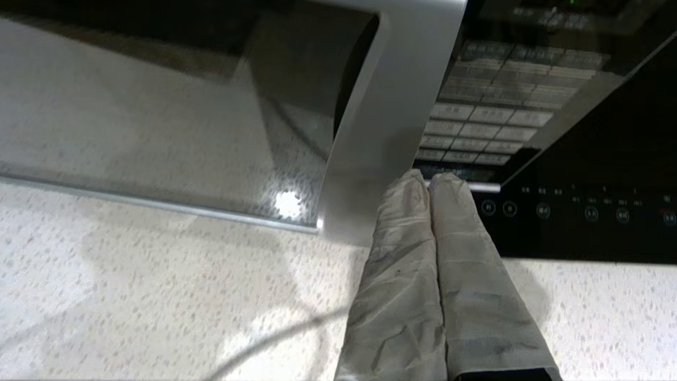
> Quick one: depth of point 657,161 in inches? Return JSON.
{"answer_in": 16.0}
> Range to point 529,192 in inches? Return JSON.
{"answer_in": 15.5}
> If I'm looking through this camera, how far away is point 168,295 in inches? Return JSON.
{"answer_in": 14.4}
